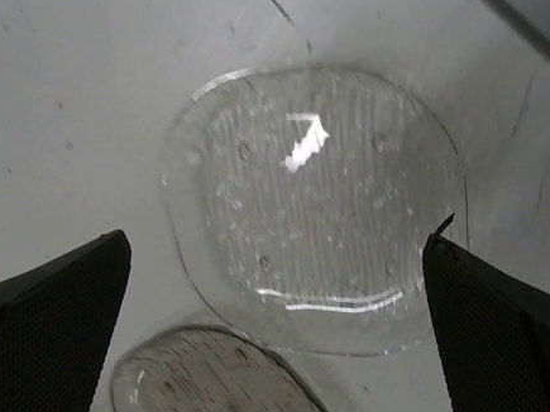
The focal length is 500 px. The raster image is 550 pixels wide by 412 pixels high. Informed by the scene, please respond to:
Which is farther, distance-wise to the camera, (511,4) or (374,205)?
(374,205)

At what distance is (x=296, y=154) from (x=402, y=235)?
2.49 inches

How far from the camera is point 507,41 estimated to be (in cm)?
18.7

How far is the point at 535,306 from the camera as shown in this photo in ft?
0.291

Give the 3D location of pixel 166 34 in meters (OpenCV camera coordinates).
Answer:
(-0.051, -0.081, 0.233)

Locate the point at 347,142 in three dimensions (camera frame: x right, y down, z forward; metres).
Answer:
(0.033, -0.029, 0.224)

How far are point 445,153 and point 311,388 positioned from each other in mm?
159

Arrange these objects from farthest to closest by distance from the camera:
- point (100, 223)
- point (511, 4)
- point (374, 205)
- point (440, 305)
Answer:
point (100, 223) → point (374, 205) → point (511, 4) → point (440, 305)

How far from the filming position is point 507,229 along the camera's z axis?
216 mm

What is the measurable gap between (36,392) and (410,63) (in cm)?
17.4

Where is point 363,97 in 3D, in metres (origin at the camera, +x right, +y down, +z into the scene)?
(0.039, -0.047, 0.214)

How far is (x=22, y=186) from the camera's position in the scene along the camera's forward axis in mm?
302

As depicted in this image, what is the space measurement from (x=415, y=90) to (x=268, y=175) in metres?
0.080

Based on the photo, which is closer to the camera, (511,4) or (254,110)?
(511,4)

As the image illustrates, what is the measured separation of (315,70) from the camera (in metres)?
0.216

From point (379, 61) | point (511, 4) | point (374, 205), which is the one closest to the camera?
point (511, 4)

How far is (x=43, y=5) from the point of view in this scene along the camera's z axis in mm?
249

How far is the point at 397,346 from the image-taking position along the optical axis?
0.850 ft

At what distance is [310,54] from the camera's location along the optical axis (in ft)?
0.702

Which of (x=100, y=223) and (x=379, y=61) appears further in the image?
(x=100, y=223)

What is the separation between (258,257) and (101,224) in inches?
3.84

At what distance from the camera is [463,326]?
11.3cm

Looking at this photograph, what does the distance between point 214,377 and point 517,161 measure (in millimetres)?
216
